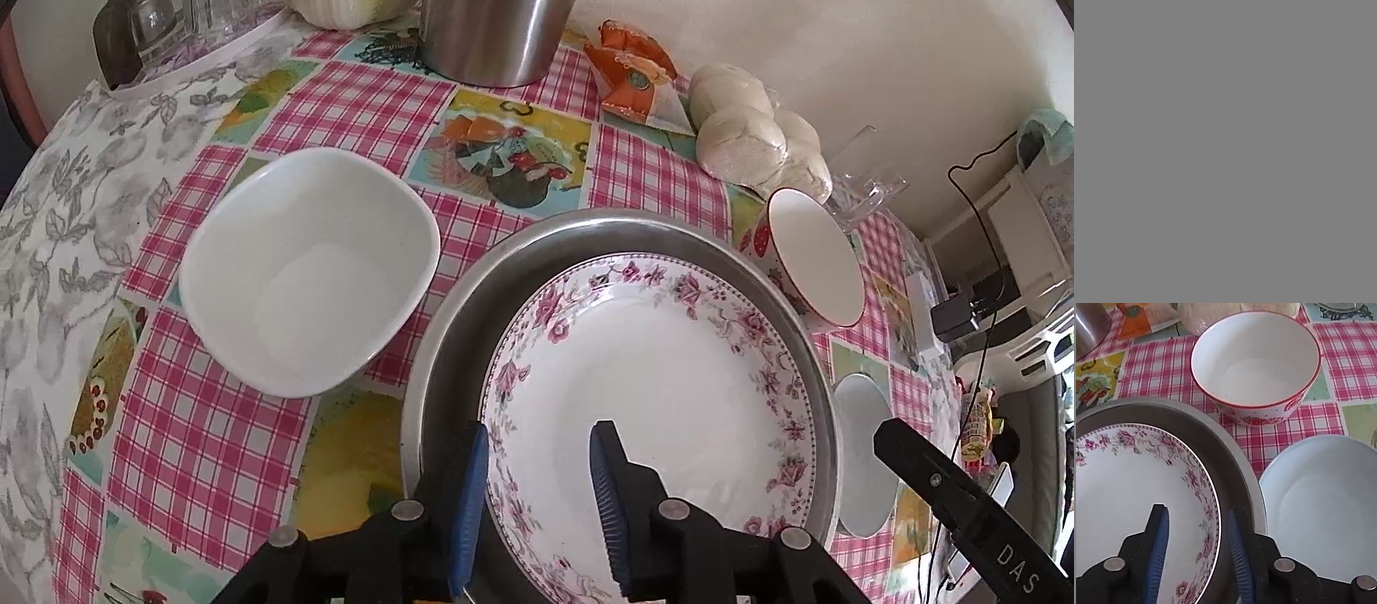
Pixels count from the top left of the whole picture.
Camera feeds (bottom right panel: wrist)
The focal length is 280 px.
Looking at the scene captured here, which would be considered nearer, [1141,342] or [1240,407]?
[1240,407]

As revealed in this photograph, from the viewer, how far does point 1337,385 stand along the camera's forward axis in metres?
0.27

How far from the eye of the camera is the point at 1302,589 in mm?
69

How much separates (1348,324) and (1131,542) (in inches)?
13.96

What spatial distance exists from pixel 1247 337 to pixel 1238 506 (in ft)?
0.58

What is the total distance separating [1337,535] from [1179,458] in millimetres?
138

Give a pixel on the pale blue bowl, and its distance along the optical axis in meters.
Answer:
[1334, 510], 0.201 meters

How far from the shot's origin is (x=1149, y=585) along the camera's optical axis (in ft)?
0.25

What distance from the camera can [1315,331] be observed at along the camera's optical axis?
30.7cm

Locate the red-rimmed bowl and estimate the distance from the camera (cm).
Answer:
[1256, 365], 28.5 cm

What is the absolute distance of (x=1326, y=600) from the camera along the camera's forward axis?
0.07 m

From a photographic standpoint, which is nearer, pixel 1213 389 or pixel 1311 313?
pixel 1213 389

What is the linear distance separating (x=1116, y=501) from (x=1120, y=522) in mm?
20

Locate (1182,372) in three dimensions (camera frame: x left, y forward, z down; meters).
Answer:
(0.051, 0.311, -0.096)

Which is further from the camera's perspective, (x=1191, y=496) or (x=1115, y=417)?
(x=1115, y=417)

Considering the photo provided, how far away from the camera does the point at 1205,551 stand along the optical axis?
0.586ft

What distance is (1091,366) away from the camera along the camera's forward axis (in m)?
0.35

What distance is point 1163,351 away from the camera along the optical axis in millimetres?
329

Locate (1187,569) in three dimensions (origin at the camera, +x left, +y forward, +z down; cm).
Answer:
(2.6, 18.2, 8.3)
